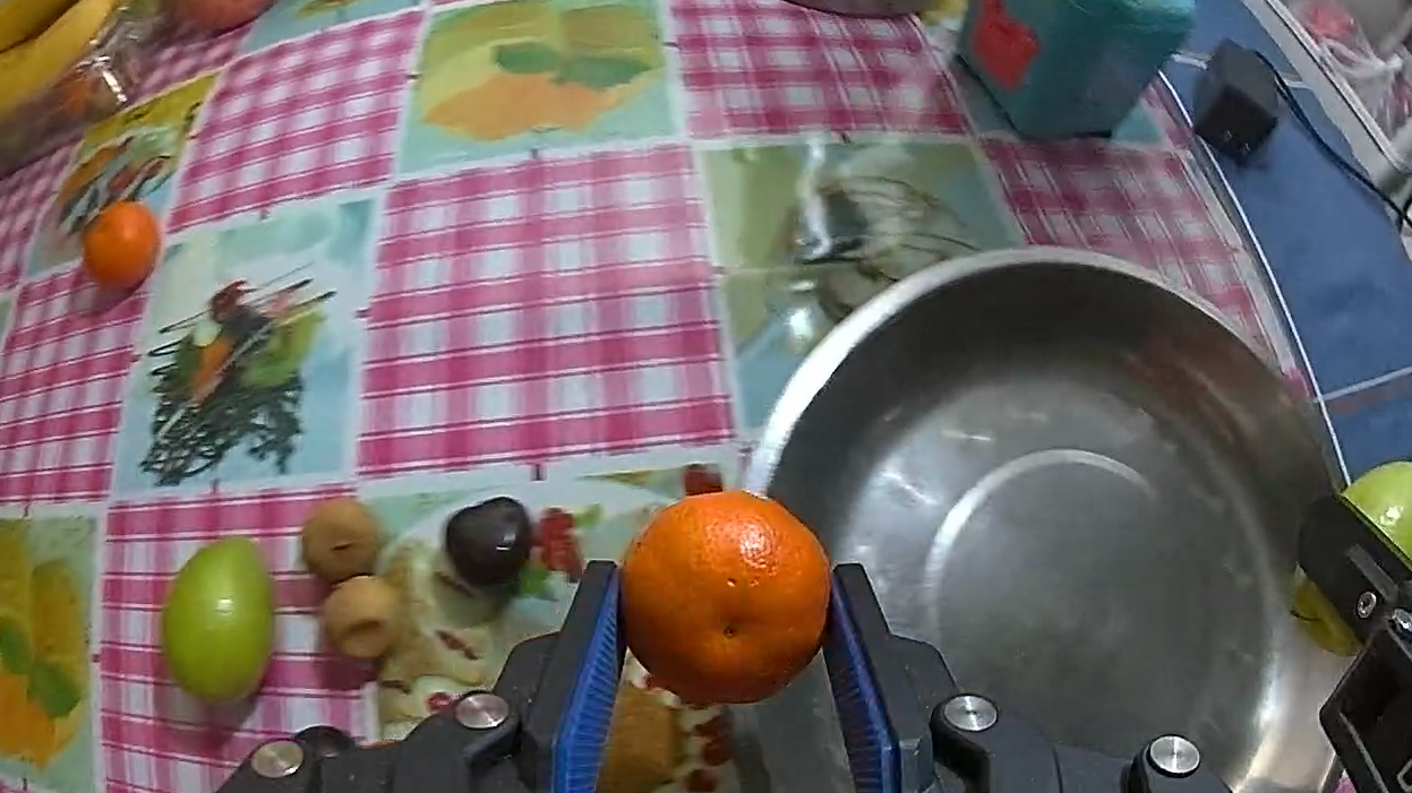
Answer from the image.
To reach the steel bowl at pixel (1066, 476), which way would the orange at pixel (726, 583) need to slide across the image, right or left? right
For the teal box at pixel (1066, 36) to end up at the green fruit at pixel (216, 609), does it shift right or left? left
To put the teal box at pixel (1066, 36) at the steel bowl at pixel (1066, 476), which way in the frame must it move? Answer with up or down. down
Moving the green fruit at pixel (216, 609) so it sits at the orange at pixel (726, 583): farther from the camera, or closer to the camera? closer
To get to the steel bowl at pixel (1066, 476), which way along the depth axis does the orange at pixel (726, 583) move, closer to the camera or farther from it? farther
